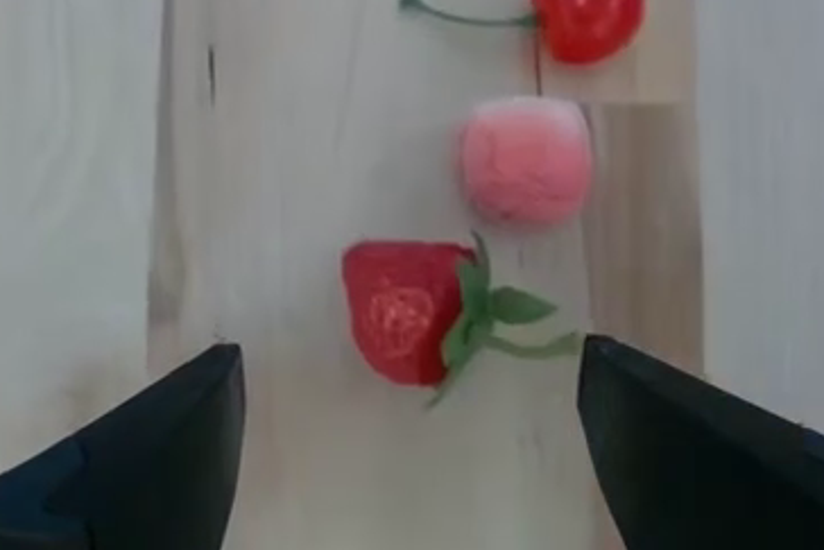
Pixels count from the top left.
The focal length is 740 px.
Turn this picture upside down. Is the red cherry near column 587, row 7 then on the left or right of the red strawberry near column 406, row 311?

Left

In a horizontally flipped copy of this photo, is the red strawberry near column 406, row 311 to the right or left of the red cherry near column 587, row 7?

Right

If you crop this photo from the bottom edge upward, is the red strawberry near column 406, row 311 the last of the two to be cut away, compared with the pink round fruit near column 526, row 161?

No

